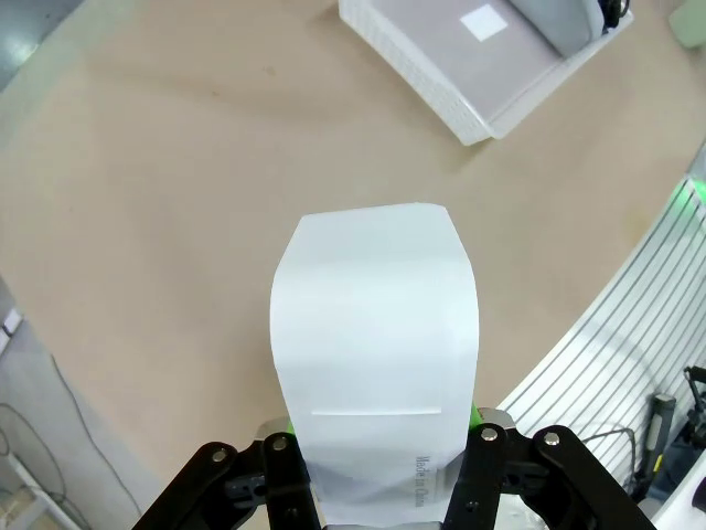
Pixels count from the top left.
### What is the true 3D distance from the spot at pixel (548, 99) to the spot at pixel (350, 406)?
43.3 centimetres.

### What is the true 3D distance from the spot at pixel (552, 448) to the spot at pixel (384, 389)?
5.2 centimetres.

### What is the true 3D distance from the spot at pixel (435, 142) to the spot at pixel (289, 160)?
14.3 centimetres.

